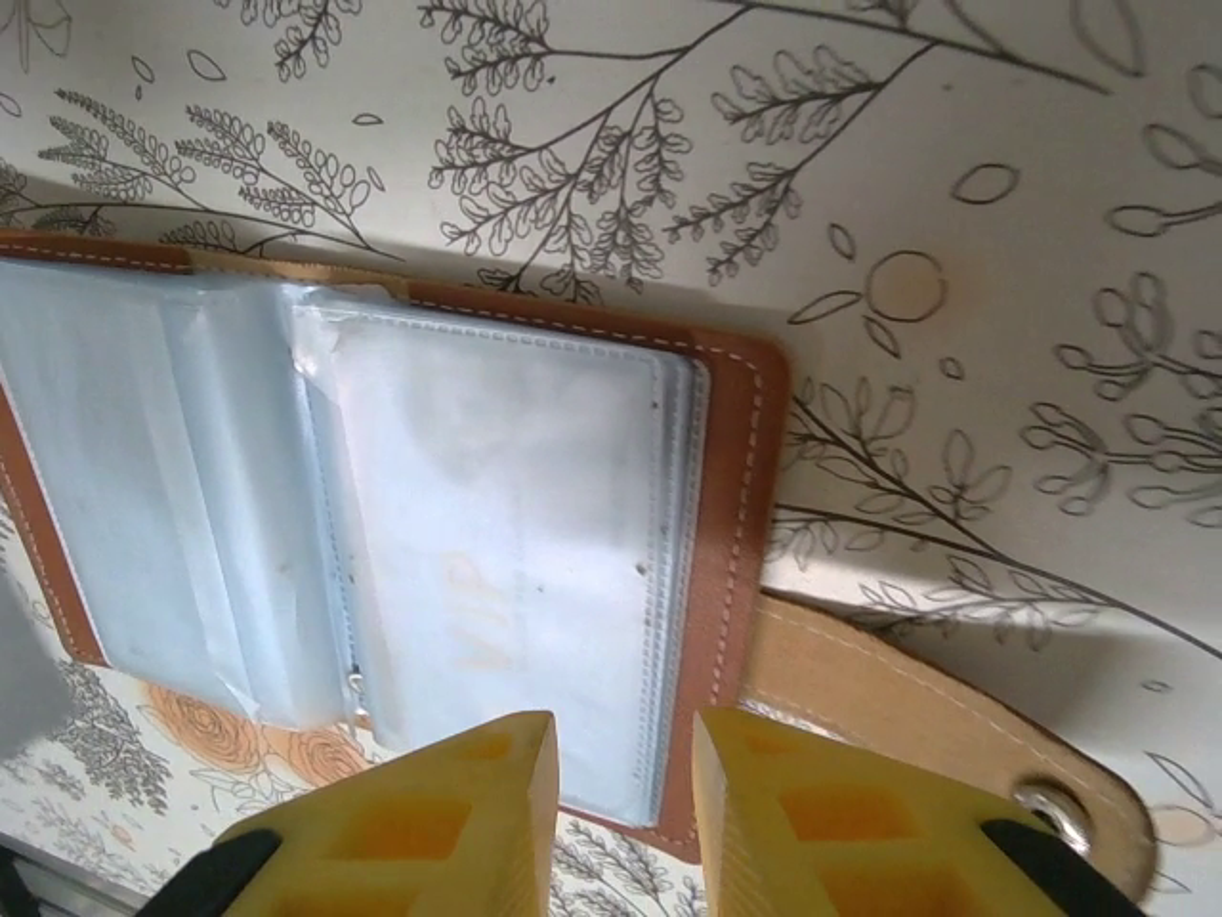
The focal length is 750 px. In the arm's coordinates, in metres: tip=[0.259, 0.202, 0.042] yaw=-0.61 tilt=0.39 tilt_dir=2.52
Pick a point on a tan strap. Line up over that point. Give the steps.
Tan strap: pixel (816, 669)
Going straight down, the gripper lands at: (689, 617)
Gap right in the image ≈ 0.019 m
Gap up in the image ≈ -0.008 m
Image right, in the arm's axes = (cos(yaw), sin(yaw)) = (cos(-0.61), sin(-0.61)) = (0.820, -0.573)
Image up, in the arm's axes = (-sin(yaw), cos(yaw)) = (0.573, 0.820)
Move = gap right · image right + gap up · image up = 0.019 · (0.820, -0.573) + (-0.008) · (0.573, 0.820) = (0.011, -0.017) m
Goal = tip + move = (0.259, 0.202) + (0.011, -0.017) = (0.270, 0.185) m
Length of the move = √(0.011² + (-0.017)²) = 0.02025 m
Already lined up (within 0.02 m)? 0.02025 ≥ 0.02, so no
